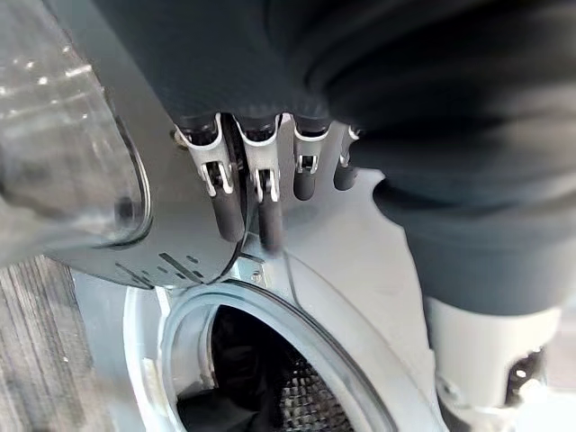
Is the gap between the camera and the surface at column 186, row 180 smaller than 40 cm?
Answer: yep
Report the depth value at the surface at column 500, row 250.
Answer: approx. 6.7 cm
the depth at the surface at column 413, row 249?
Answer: approx. 8.3 cm
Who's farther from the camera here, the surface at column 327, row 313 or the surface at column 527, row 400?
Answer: the surface at column 327, row 313
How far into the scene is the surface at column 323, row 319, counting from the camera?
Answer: approx. 25.3 cm
